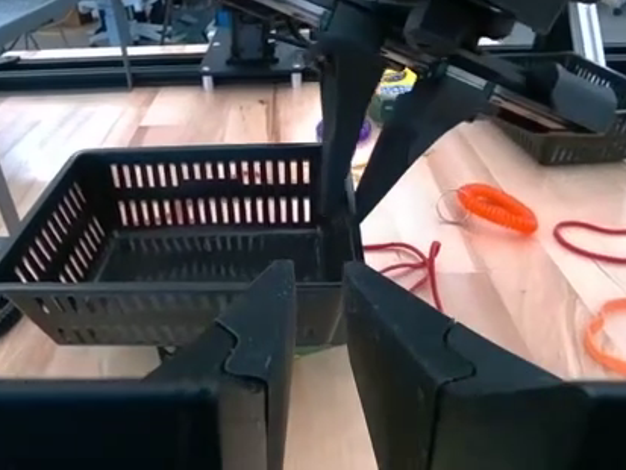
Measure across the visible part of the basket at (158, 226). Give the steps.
Real size: about 15.2 cm
Edge pixels: (8, 244), (359, 244)
Apparent size = 359 - 8 = 351 px
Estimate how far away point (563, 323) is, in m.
0.267
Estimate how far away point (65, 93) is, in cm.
59.5
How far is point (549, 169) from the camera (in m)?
0.408
